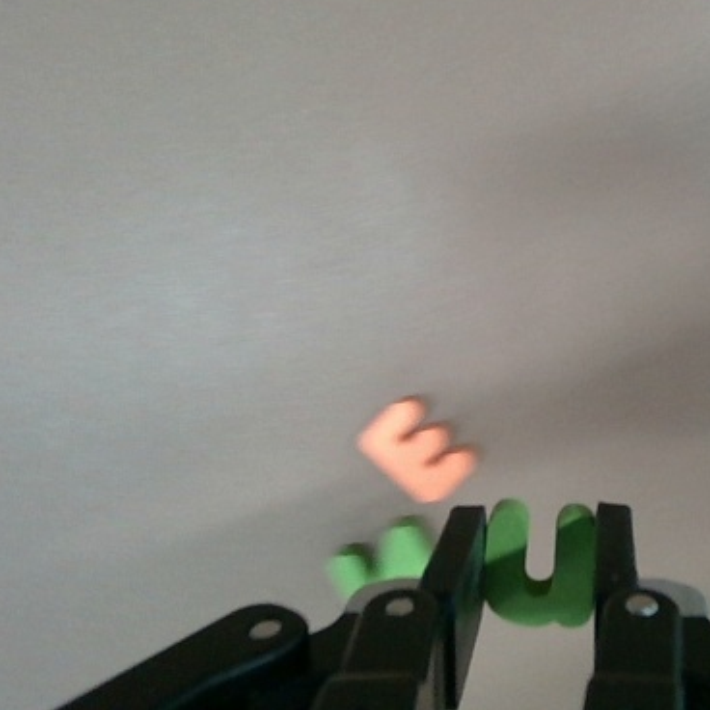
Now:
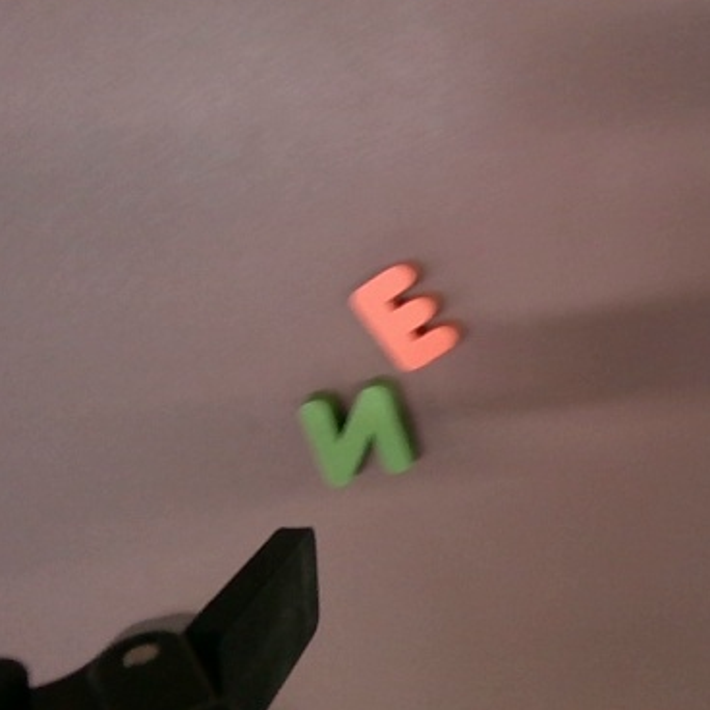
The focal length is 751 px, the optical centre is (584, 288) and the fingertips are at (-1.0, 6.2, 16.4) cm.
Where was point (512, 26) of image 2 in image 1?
[464, 157]
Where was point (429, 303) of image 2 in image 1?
[438, 432]
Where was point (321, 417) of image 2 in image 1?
[351, 571]
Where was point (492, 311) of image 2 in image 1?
[500, 425]
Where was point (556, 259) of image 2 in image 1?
[550, 362]
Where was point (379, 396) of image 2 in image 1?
[405, 535]
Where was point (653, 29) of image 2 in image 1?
[590, 134]
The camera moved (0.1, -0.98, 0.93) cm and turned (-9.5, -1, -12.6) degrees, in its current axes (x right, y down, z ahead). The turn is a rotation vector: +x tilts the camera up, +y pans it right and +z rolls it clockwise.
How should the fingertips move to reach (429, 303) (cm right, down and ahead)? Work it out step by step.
Match in image 1: (438, 432)
Lens distortion: small
With the camera's turn undone = (438, 432) rotated by (9.5, 1, 12.6) degrees = (440, 273)
Parallax in y = 273 − 303 = -30 px
Pixels from centre = 273 − 288 = -15 px
Depth = (focal length × move down − pixels from centre × move ahead) / parallax = (751 × (-0.98) − (-15) × 0.93) / (-30) = (-735.98 − (-13.95)) / (-30) = -722.03 / (-30) = 24.1 cm
Right of the camera = (x − centre x) × depth / focal length = (429 − 584) × 24.1 / 751 = -5.0 cm
Down from the camera = (y − centre y) × depth / focal length = (303 − 288) × 24.1 / 751 = 0.5 cm
Offset = (right, down, depth) − fingertips = (-5.0, 0.5, 24.1) − (-1.0, 6.2, 16.4) = (-4.0, -5.7, 7.7) cm
Between the fingers? no
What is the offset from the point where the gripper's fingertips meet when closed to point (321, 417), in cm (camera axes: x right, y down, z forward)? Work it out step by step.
Match in image 1: (351, 571)
Lens distortion: small
With the camera's turn undone = (351, 571) rotated by (9.5, 1, 12.6) degrees = (334, 383)
Parallax in y = 383 − 417 = -34 px
Pixels from centre = 383 − 288 = 95 px
Depth = (focal length × move down − pixels from centre × move ahead) / parallax = (751 × (-0.98) − 95 × 0.93) / (-34) = (-735.98 − 88.35) / (-34) = -824.33 / (-34) = 24.2 cm
Right of the camera = (x − centre x) × depth / focal length = (321 − 584) × 24.2 / 751 = -8.5 cm
Down from the camera = (y − centre y) × depth / focal length = (417 − 288) × 24.2 / 751 = 4.2 cm
Offset = (right, down, depth) − fingertips = (-8.5, 4.2, 24.2) − (-1.0, 6.2, 16.4) = (-7.5, -2.0, 7.8) cm
Between the fingers? no
